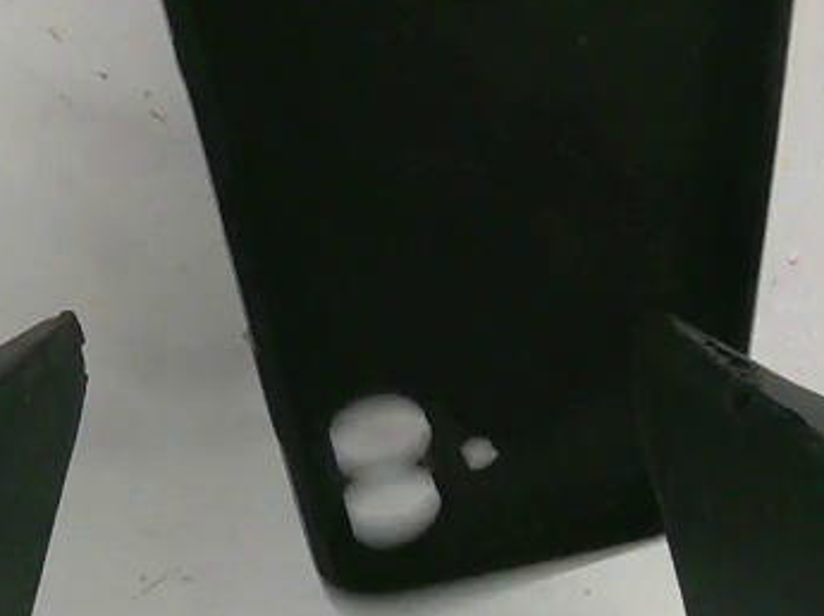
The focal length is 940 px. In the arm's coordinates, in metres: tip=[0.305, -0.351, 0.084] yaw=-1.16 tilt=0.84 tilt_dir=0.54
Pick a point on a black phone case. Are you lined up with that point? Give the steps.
Black phone case: pixel (483, 44)
Going straight down, the gripper lands at: (402, 284)
Offset right in the image ≈ 0.019 m
Offset up in the image ≈ 0.055 m
Image right, in the arm's axes = (cos(yaw), sin(yaw)) = (cos(-1.16), sin(-1.16)) = (0.399, -0.917)
Image up, in the arm's axes = (-sin(yaw), cos(yaw)) = (0.917, 0.399)
Move = offset right × image right + offset up × image up = 0.019 × (0.399, -0.917) + 0.055 × (0.917, 0.399) = (0.058, 0.005) m
New position = tip + move = (0.305, -0.351) + (0.058, 0.005) = (0.363, -0.346) m
Length of the move = √(0.058² + 0.005²) = 0.058 m
Lined up (within 0.02 m)? 0.058 ≥ 0.02, so no
